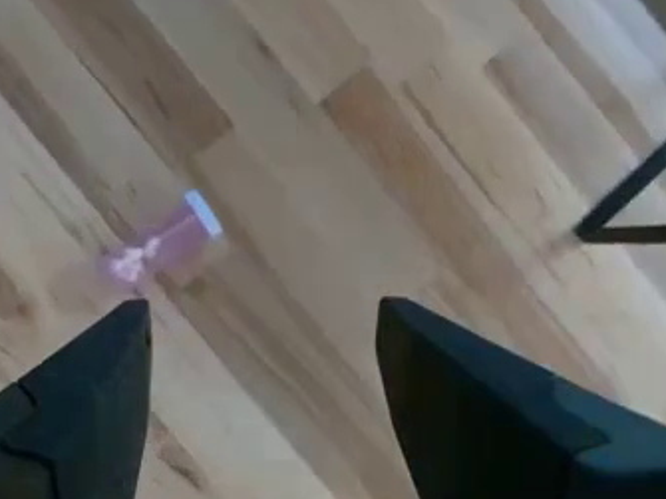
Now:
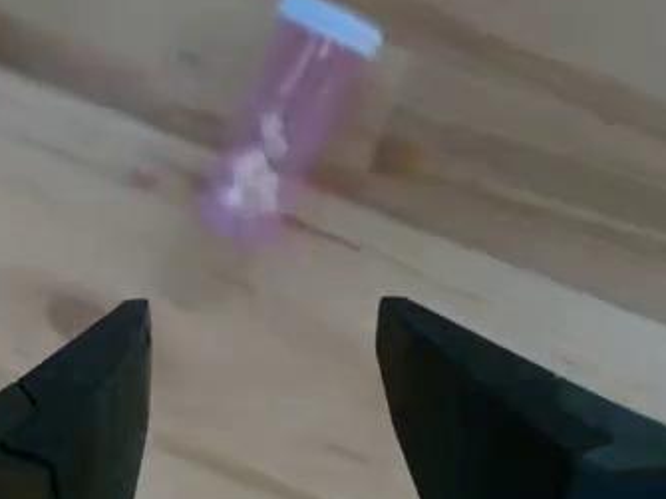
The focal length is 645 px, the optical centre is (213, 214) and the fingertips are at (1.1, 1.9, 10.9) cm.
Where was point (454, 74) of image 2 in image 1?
[242, 265]
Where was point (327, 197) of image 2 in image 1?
[159, 291]
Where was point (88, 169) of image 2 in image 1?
[52, 212]
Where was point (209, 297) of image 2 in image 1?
[76, 309]
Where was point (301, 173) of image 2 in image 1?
[154, 273]
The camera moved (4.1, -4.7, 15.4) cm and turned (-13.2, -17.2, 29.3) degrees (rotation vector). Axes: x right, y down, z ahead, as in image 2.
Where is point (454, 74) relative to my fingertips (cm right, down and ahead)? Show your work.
Same point in image 1: (242, 265)
Lens distortion: small, but the shift is too small to rely on once the turn is undone
Depth by eye ≈ 16.8 cm
Right of the camera = (x - centre x) × depth / focal length = (454 - 213) × 16.8 / 645 = 6.3 cm
Down from the camera = (y - centre y) × depth / focal length = (74 - 214) × 16.8 / 645 = -3.6 cm
Offset = (right, down, depth) - fingertips = (6.3, -3.6, 16.8) - (1.1, 1.9, 10.9) = (5.2, -5.5, 5.9) cm
Would the fingertips close on that exact spot? no
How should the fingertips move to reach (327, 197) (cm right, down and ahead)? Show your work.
Same point in image 1: (159, 291)
Lens distortion: small
Without the rotation = (159, 291) rotated by (13.2, 17.2, -29.3) degrees = (355, 114)
Disparity in y = 114 - 197 = -83 px
Pixels from centre = 114 - 214 = -100 px
Depth = (focal length × move down - pixels from centre × move ahead) / disparity = (645 × (-4.7) - (-100) × 15.4) / (-83) = (-3031.5 - (-1540)) / (-83) = -1491.5 / (-83) = 18.0 cm
Right of the camera = (x - centre x) × depth / focal length = (327 - 213) × 18.0 / 645 = 3.2 cm
Down from the camera = (y - centre y) × depth / focal length = (197 - 214) × 18.0 / 645 = -0.5 cm
Offset = (right, down, depth) - fingertips = (3.2, -0.5, 18.0) - (1.1, 1.9, 10.9) = (2.1, -2.4, 7.1) cm
Would the fingertips close on that exact spot? no
